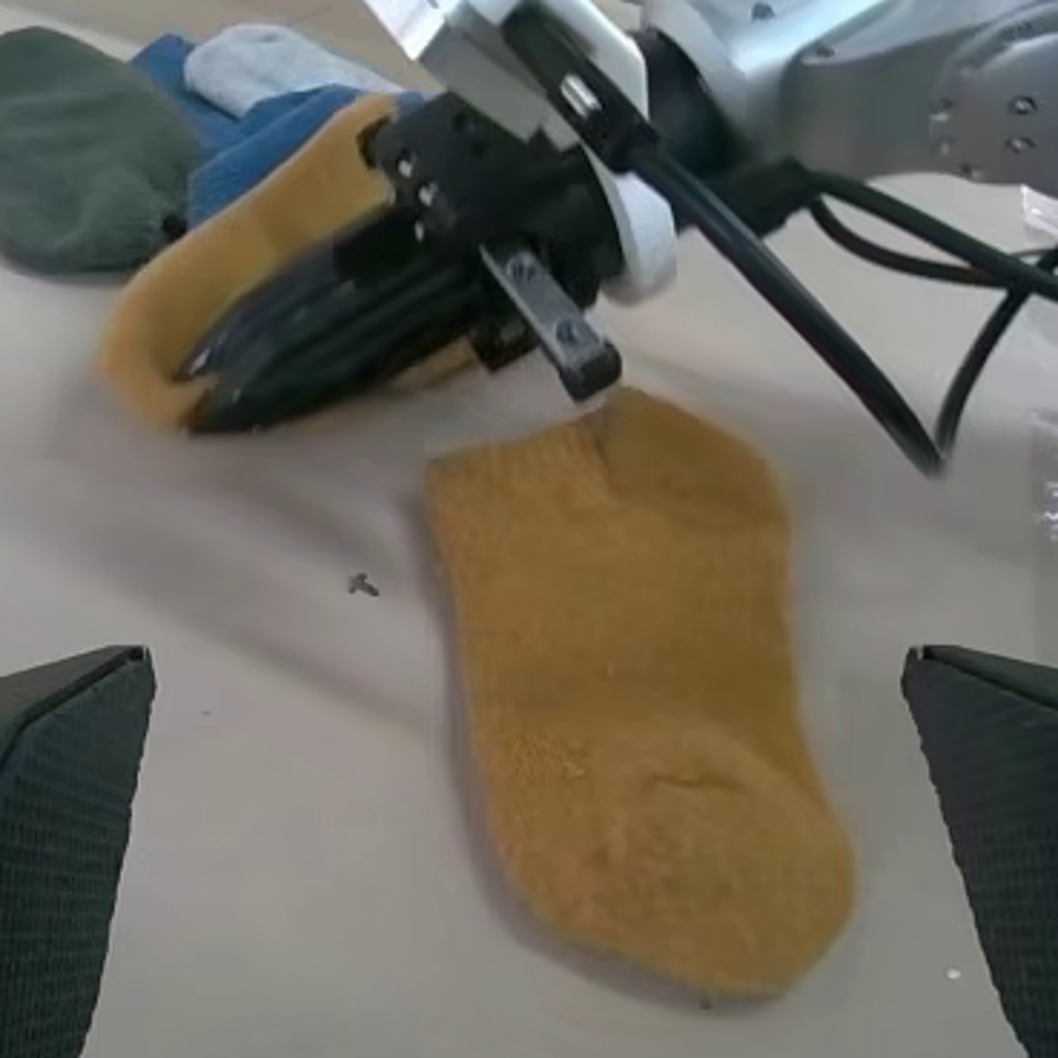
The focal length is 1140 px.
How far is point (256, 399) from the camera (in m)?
0.282
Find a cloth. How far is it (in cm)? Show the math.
Pixel: (325, 187)
Edges: (119, 394), (389, 97)
Span in the image = sqrt((389 - 119)^2 + (394 - 97)^2) = 401 px
Actual span: about 10.5 cm
Distance = focal length * actual span / span in the image = 1140 * 10.5 / 401 = 29.9 cm
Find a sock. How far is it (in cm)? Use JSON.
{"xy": [612, 546], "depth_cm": 26.5}
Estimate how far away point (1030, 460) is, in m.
0.335
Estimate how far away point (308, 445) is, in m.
0.285
